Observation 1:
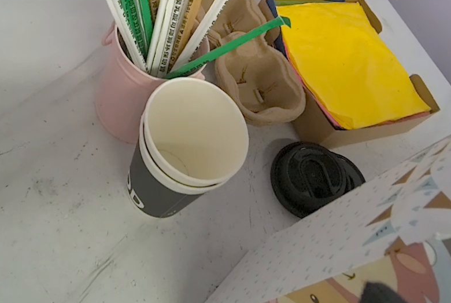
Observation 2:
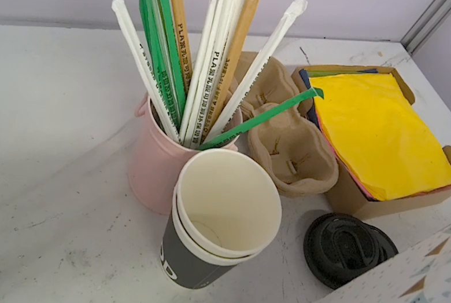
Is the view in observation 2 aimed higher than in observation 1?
yes
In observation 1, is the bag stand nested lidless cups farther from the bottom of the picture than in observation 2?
yes
